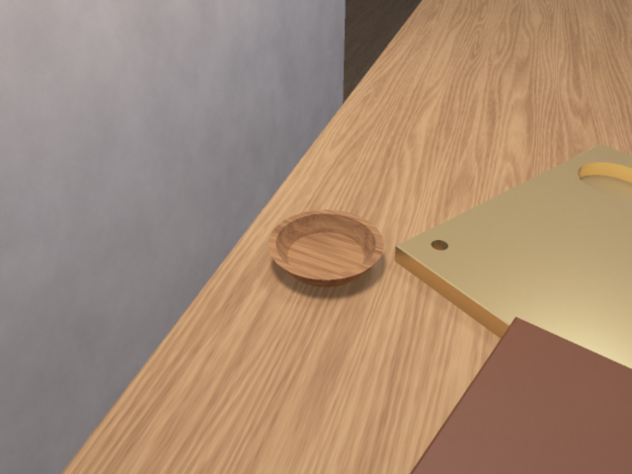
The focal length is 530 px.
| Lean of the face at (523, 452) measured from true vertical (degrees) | 90° |
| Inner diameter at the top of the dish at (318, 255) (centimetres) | 4.7 cm |
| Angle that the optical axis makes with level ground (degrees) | 37° |
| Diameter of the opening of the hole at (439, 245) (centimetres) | 0.8 cm |
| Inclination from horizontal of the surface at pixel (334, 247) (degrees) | 0° |
